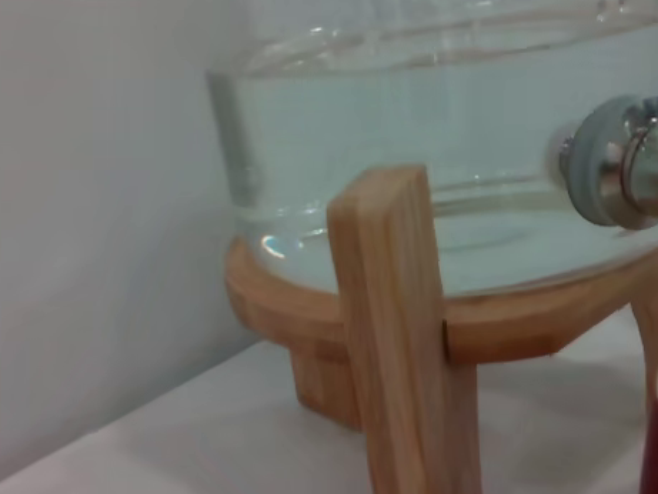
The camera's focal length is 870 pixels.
Is pixel <558, 227> nearer the camera than pixel <9, 381> is?
[a] Yes [b] No
Answer:
[a] Yes
Is pixel <12, 232> nearer the camera than pixel <648, 72> is?
[a] Yes [b] No
Answer:
[b] No
Is pixel <585, 183> nearer the camera than pixel <122, 90> is?
[a] Yes [b] No
Answer:
[a] Yes
Say the depth of pixel <491, 406>.
[a] 0.366 m [b] 0.176 m [c] 0.085 m
Answer:
[a] 0.366 m
Please estimate how far pixel <648, 72> lies from pixel <12, 232>.
[a] 0.263 m [b] 0.458 m
Answer:
[a] 0.263 m
